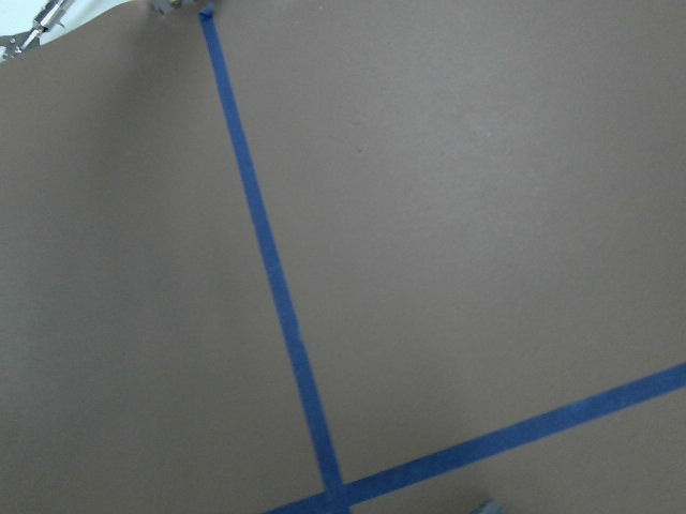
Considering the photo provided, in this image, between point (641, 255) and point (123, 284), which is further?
point (123, 284)

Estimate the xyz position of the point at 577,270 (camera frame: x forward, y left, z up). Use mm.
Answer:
(269, -127, -8)

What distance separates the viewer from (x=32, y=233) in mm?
346

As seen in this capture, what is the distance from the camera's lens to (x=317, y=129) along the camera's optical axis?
33.4 cm

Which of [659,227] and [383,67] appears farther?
[383,67]

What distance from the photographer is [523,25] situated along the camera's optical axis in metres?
0.333

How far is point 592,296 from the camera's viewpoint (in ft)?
0.861

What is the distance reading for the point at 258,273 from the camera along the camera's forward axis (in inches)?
11.92

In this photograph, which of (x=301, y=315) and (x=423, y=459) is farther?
(x=301, y=315)

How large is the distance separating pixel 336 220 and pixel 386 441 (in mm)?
132

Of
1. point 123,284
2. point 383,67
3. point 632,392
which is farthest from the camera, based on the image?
point 383,67

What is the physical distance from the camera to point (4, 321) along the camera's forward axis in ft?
1.061

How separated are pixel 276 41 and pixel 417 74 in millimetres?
113

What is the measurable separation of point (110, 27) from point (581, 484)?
0.461m

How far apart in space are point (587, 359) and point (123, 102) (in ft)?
1.177

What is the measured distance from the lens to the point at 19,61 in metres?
0.414

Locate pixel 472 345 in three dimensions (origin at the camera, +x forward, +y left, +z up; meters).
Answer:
(0.265, -0.069, -0.048)

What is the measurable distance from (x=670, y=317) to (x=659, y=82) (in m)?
0.147

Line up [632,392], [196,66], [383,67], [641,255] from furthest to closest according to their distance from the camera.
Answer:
[196,66], [383,67], [641,255], [632,392]

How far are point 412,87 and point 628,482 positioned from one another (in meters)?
0.257

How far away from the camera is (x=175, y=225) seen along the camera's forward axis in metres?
0.327

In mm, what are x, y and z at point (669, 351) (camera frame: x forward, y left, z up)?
(246, -163, -48)

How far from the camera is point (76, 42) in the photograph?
410 mm
